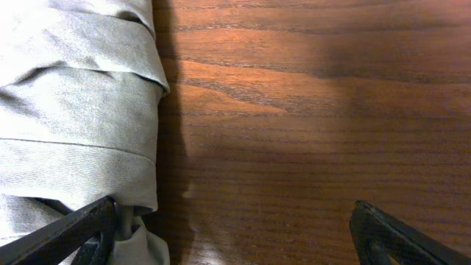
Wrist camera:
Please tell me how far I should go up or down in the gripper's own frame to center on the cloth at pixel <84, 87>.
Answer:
4.4 cm up
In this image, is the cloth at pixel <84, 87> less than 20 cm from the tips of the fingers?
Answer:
yep
